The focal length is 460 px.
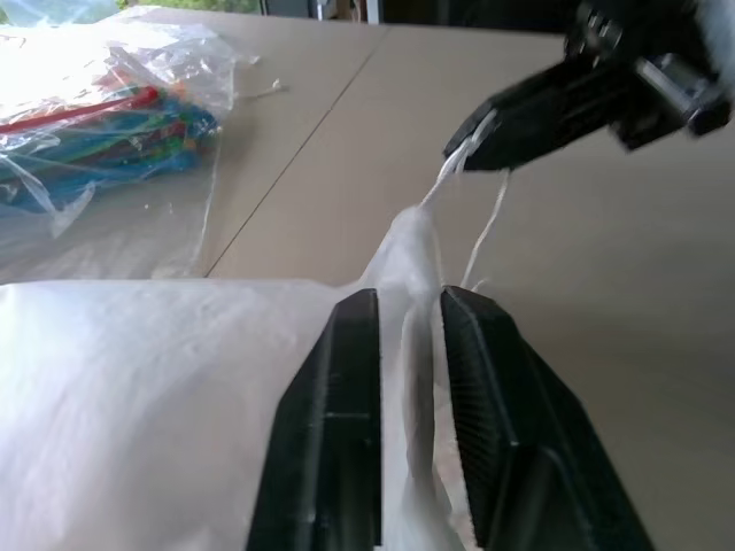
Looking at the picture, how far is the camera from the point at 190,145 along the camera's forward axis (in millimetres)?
324

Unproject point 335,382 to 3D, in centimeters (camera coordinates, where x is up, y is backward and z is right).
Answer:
(-1.5, -6.5, -0.5)

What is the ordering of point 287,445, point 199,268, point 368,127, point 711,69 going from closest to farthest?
point 287,445 → point 711,69 → point 199,268 → point 368,127

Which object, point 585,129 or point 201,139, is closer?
point 585,129

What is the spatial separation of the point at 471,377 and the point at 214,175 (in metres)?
0.305

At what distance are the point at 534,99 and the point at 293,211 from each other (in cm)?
18.1

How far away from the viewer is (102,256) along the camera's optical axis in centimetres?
26.1

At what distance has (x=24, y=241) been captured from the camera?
0.834ft

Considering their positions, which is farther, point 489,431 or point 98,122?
point 98,122

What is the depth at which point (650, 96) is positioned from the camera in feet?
0.519

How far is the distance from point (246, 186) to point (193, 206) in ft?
0.130

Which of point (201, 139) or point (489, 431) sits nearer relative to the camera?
point (489, 431)

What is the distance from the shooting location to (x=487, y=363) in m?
0.067

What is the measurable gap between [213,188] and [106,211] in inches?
2.77

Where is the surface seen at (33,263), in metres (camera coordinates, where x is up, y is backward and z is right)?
(0.008, -0.248, -0.187)

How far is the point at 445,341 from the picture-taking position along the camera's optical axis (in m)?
0.087

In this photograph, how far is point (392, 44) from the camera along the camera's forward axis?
498mm

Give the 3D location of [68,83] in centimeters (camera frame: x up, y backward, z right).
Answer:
(14.1, -32.1, -21.7)

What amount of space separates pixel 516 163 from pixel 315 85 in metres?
0.311

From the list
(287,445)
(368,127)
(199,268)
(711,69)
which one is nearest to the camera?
(287,445)

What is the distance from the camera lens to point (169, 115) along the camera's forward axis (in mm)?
317

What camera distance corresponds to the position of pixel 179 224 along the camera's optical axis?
29.0cm

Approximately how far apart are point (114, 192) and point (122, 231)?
3.5 cm
